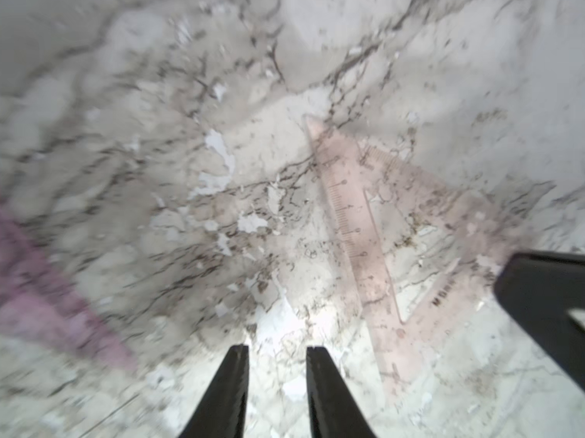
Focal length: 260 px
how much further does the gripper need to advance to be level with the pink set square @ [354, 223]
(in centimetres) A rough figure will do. Looks like 5 cm.
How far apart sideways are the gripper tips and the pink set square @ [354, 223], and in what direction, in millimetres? Estimate: 40 mm to the right.
